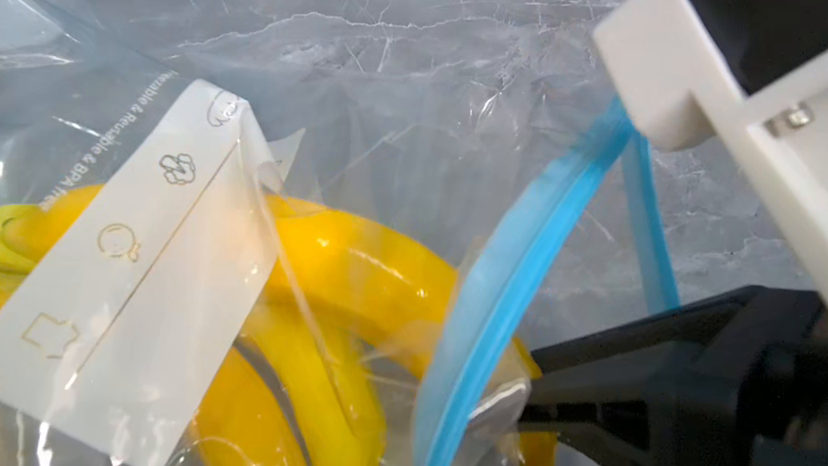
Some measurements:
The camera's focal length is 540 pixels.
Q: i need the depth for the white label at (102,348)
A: 149 mm.
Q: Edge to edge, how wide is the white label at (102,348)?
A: 56 mm.
